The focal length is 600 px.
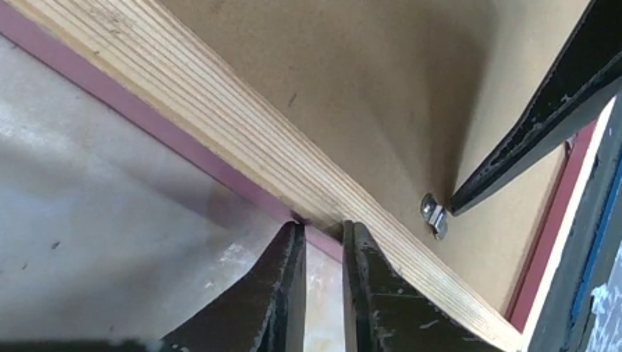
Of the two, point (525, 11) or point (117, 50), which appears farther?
point (525, 11)

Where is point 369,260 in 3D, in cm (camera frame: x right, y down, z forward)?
(1.2, 1.7, 11.9)

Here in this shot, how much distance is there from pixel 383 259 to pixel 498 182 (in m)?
0.091

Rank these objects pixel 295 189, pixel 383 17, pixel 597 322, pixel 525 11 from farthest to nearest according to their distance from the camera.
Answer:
pixel 597 322 > pixel 525 11 > pixel 383 17 > pixel 295 189

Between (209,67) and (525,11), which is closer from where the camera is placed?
(209,67)

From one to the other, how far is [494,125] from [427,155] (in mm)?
47

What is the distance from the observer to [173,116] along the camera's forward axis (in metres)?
0.108

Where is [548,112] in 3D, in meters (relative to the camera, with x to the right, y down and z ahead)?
(0.070, -0.019, 0.175)

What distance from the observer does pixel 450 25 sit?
0.188 m

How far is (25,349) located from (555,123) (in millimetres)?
169

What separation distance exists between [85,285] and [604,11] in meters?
0.143

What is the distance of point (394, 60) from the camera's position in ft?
0.555

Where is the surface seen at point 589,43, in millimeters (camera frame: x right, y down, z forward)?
(77, -36, 162)

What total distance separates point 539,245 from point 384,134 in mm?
150

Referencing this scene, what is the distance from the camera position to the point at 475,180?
196 mm

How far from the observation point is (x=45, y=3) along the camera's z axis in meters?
0.086

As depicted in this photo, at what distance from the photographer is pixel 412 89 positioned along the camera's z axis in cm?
17.9

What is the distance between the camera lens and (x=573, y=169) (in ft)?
0.955

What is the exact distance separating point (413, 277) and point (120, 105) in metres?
0.104

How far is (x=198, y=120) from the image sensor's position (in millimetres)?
111

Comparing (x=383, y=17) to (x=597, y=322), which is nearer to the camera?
(x=383, y=17)

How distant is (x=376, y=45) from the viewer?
0.161 m

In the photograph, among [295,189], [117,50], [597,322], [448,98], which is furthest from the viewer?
[597,322]
